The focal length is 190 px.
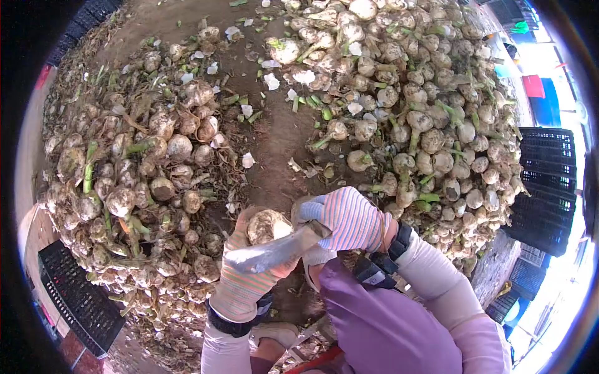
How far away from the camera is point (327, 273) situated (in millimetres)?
285

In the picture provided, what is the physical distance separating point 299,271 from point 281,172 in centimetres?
25.1

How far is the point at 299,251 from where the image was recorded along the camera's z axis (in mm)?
201

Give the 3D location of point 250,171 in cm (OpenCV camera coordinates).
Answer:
(-12.4, -5.2, 41.3)

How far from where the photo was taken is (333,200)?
235mm

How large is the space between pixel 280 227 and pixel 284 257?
3.8cm

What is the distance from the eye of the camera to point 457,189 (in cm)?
36.6

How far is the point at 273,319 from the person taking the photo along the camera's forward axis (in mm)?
476

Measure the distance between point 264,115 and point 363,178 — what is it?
0.279m

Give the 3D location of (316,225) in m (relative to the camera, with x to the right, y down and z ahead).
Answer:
(0.013, 0.037, 0.233)

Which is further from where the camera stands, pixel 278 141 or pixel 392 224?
pixel 278 141

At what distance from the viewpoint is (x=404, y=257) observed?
0.755 ft

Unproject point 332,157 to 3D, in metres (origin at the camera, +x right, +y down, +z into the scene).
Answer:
(0.060, -0.086, 0.435)

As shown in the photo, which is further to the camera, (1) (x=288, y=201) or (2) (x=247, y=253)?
(1) (x=288, y=201)

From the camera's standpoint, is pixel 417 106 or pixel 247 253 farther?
pixel 417 106

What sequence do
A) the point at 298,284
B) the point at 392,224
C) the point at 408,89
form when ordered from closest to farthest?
the point at 392,224, the point at 408,89, the point at 298,284

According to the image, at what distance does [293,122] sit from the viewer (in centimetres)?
41.3

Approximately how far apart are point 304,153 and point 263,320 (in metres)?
0.488

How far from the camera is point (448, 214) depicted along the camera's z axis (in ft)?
1.272

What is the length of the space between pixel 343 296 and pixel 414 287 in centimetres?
12.0

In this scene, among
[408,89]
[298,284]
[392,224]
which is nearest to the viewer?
[392,224]

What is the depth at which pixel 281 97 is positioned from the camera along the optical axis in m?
0.397

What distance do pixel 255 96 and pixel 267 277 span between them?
37.7 centimetres
